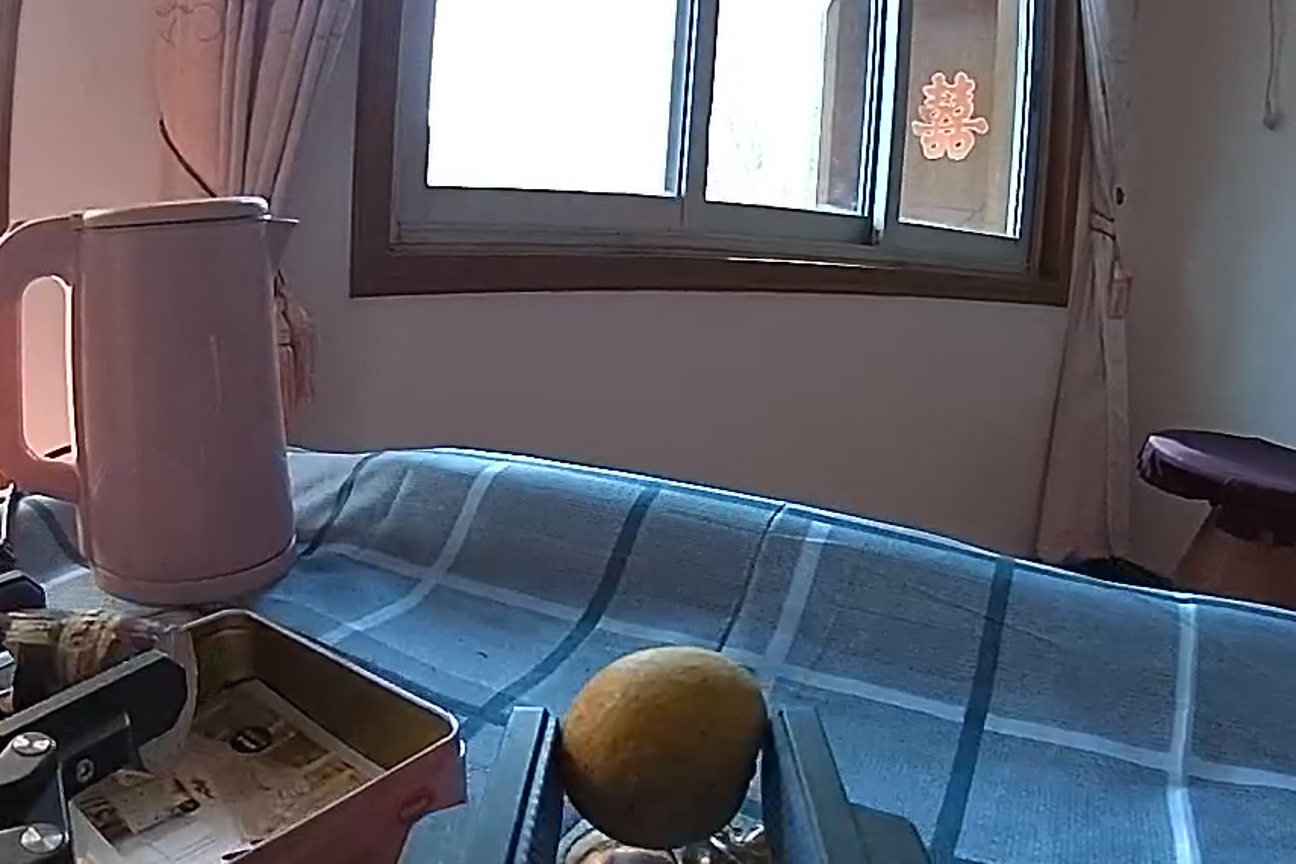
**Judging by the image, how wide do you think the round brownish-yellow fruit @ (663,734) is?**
Approximately 1.0 inches.

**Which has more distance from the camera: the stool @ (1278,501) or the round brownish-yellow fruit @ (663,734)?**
the stool

